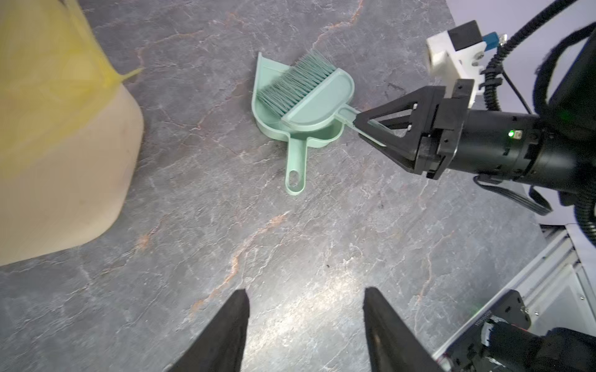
The approach-axis offset between the TCP and the mint-green plastic dustpan near column 272, row 126 is 24.2 cm.
The fingertips would come level with the mint-green brush near column 317, row 103 after a forward move of 25.7 cm.
In this camera frame, the fingers aim at the mint-green plastic dustpan near column 272, row 126 once they move up.
To center the mint-green brush near column 317, row 103 on the tool axis, the gripper moves 2.7 cm to the right and 4.8 cm up.
To line the gripper up with the mint-green plastic dustpan near column 272, row 126, it needs to move 3.8 cm to the left.
